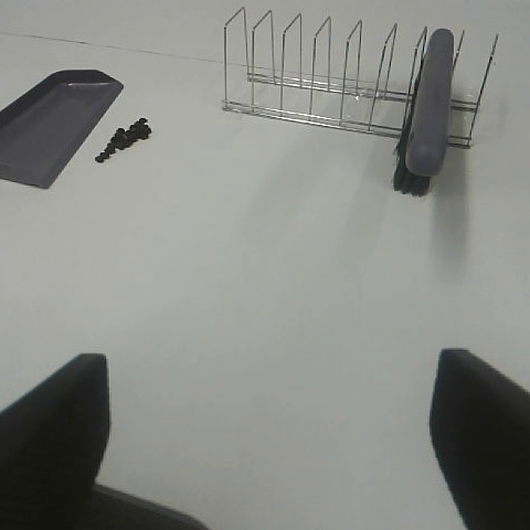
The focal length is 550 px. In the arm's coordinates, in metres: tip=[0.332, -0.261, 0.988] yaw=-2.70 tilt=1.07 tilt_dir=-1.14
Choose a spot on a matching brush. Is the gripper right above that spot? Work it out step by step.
Matching brush: at (424, 107)
Going straight down, the gripper lands: below the picture
Gap right in the picture ≈ 0.133 m
Gap up in the picture ≈ 0.314 m
Picture right, in the arm's axes = (cos(yaw), sin(yaw)) = (cos(-2.70), sin(-2.70)) = (-0.904, -0.427)
Picture up, in the arm's axes = (-sin(yaw), cos(yaw)) = (0.427, -0.904)
Move = gap right × picture right + gap up × picture up = 0.133 × (-0.904, -0.427) + 0.314 × (0.427, -0.904) = (0.014, -0.341) m
Target = tip + move = (0.332, -0.261) + (0.014, -0.341) = (0.346, -0.602) m
Distance to move = √(0.014² + (-0.341)²) = 0.341 m
Lined up (within 0.02 m)? 0.341 ≥ 0.02, so no
